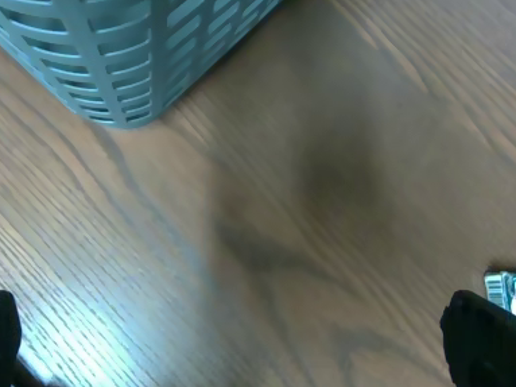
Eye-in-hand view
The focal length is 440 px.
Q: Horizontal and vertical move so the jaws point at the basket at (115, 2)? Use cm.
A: left: 4.1 centimeters; up: 5.5 centimeters
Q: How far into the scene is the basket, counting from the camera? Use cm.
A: 15.8 centimeters
